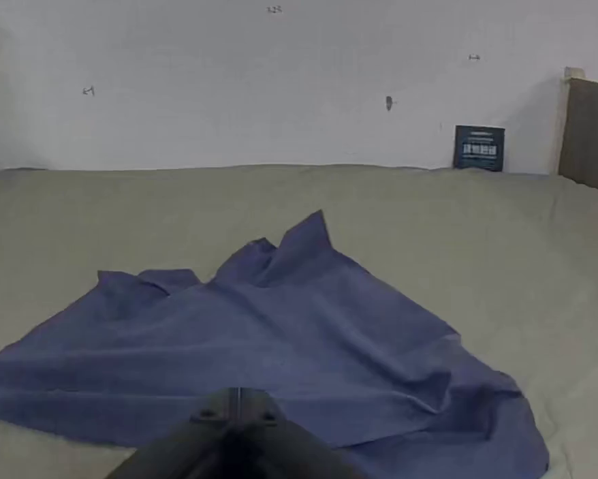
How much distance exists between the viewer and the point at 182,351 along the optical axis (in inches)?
15.95

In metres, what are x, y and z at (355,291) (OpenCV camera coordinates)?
(0.074, 0.068, 0.499)

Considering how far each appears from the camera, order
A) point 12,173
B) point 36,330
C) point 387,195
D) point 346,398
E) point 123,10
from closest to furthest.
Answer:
point 346,398
point 36,330
point 387,195
point 123,10
point 12,173

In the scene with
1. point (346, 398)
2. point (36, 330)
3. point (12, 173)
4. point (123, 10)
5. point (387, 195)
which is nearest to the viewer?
point (346, 398)

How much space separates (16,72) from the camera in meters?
1.067

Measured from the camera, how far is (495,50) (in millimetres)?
1024

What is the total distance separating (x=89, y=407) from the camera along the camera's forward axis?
0.331 meters

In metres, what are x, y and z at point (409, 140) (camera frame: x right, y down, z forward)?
(0.353, -0.304, 1.166)

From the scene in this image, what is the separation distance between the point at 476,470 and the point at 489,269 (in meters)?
0.381

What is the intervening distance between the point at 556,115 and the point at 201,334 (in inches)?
50.93

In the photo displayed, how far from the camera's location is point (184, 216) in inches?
30.70

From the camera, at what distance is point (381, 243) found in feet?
2.211

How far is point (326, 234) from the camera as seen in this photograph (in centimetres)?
60.6

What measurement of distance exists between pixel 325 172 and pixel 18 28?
1204mm

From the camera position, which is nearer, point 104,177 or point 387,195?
point 387,195

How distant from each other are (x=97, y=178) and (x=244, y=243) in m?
0.670

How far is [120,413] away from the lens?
0.333 metres

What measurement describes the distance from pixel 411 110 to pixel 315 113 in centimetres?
29.9

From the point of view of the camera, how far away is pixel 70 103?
1126 millimetres

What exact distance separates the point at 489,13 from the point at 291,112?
709 mm

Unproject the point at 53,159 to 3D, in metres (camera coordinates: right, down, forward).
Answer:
(-0.900, -0.296, 1.213)

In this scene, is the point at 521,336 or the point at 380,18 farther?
the point at 380,18

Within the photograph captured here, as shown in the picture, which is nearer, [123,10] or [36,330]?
[36,330]
